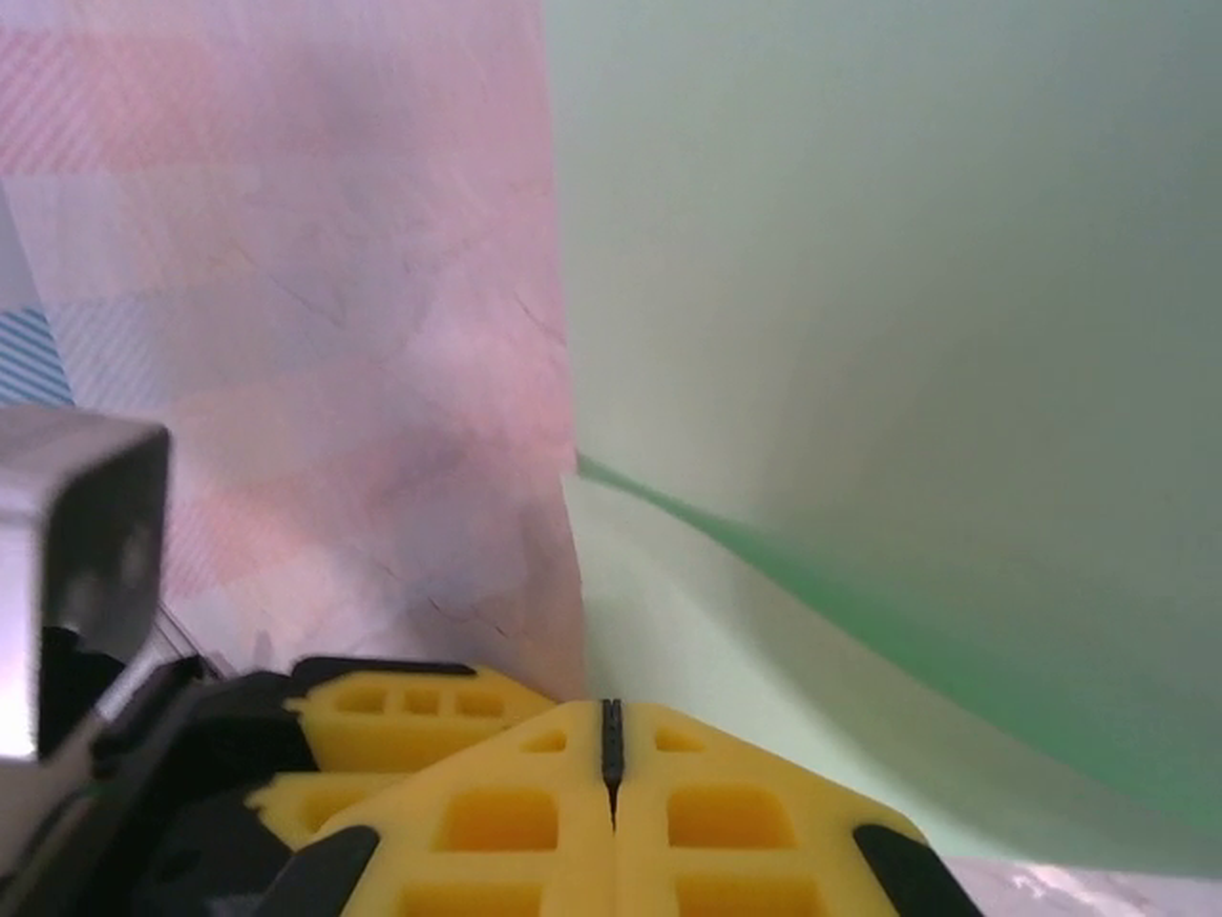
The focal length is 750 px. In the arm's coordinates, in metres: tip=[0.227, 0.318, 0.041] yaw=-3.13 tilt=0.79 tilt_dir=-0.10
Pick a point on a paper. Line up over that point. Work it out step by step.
Paper: at (879, 383)
Going straight down, the gripper lands at: (761, 636)
Error right in the image ≈ 0.014 m
Error up in the image ≈ 0.043 m
Image right, in the arm's axes = (cos(yaw), sin(yaw)) = (cos(-3.13), sin(-3.13)) = (-1.000, -0.012)
Image up, in the arm's axes = (-sin(yaw), cos(yaw)) = (0.012, -1.000)
Move = error right * image right + error up * image up = 0.014 * (-1.000, -0.012) + 0.043 * (0.012, -1.000) = (-0.013, -0.043) m
Goal = tip + move = (0.227, 0.318) + (-0.013, -0.043) = (0.214, 0.275) m
Length of the move = sqrt((-0.013)^2 + (-0.043)^2) = 0.045 m
Lined up before moving (within 0.02 m)? 0.045 >= 0.02, so no
